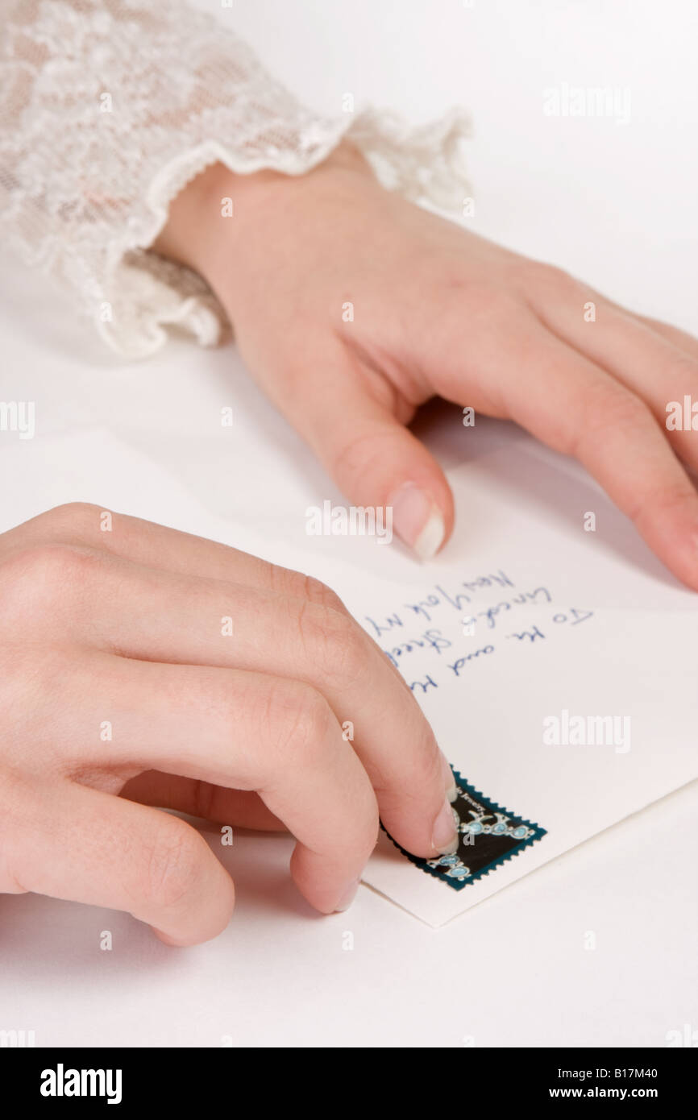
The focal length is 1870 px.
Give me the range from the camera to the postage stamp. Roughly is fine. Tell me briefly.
It's 0.41 meters away.
